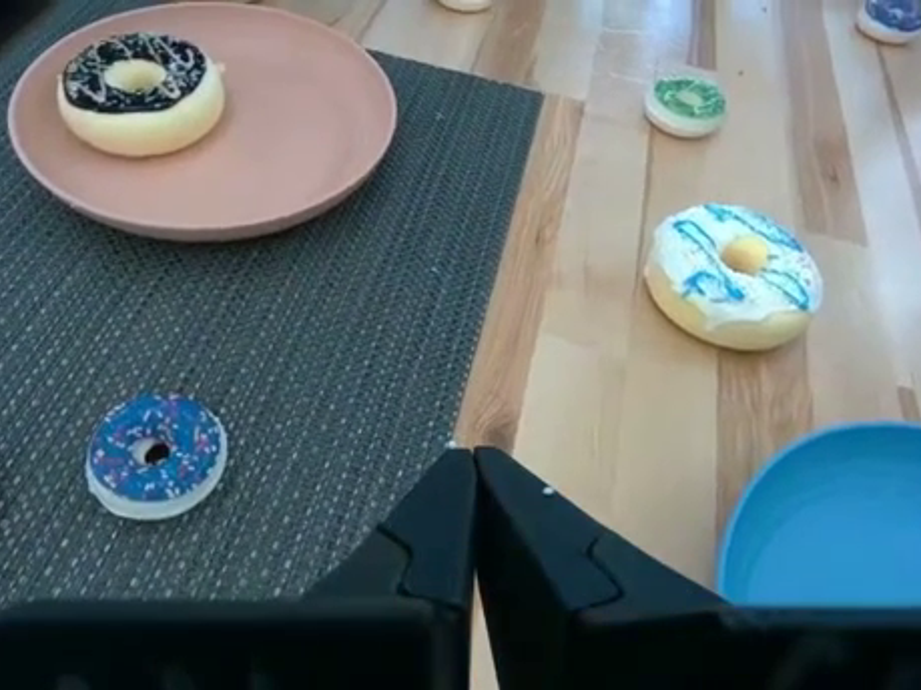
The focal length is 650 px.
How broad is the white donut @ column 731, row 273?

7.8 centimeters.

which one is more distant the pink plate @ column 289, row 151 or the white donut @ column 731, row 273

The pink plate.

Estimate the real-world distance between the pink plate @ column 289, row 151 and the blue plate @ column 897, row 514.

33.2 centimeters.

